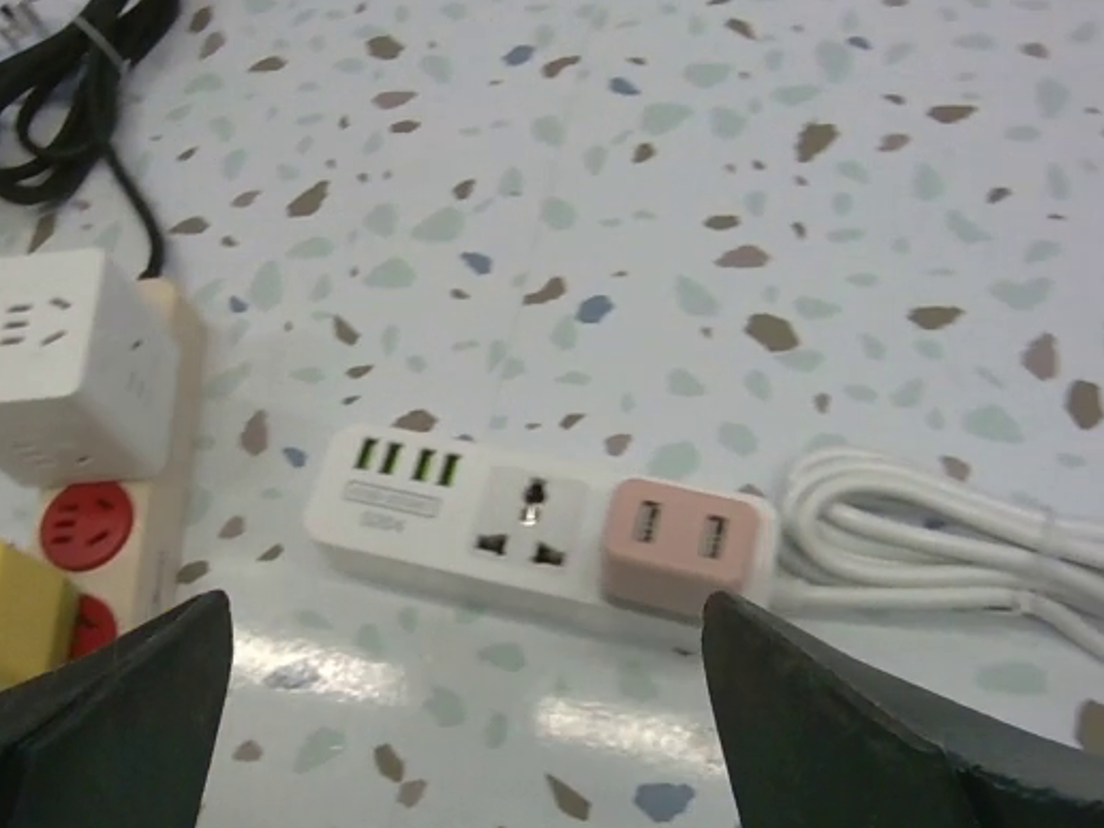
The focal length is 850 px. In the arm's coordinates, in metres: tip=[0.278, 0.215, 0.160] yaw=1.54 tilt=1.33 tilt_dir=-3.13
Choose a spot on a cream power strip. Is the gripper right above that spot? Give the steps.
Cream power strip: at (576, 531)
Going straight down, the gripper lands at: (536, 757)
Error right in the picture: about 0.018 m
Error up in the picture: about 0.067 m
Picture right, in the arm's axes = (cos(yaw), sin(yaw)) = (cos(1.54), sin(1.54)) = (0.031, 1.000)
Picture up, in the arm's axes = (-sin(yaw), cos(yaw)) = (-1.000, 0.031)
Move = error right * picture right + error up * picture up = 0.018 * (0.031, 1.000) + 0.067 * (-1.000, 0.031) = (-0.066, 0.020) m
Target = tip + move = (0.278, 0.215) + (-0.066, 0.020) = (0.212, 0.235) m
Length of the move = sqrt((-0.066)^2 + 0.020^2) = 0.069 m
Lined up (within 0.02 m)? 0.069 >= 0.02, so no
